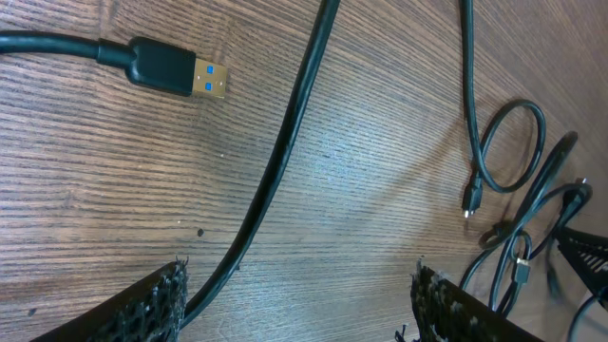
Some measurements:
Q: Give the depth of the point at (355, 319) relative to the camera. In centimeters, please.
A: about 22.2 centimetres
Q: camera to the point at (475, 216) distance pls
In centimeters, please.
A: about 27.4 centimetres
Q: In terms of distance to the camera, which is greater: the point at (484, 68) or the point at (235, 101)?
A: the point at (484, 68)
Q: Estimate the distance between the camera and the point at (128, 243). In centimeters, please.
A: about 11.9 centimetres
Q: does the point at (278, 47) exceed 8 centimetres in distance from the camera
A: yes
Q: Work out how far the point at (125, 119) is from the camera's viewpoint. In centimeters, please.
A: about 10.6 centimetres
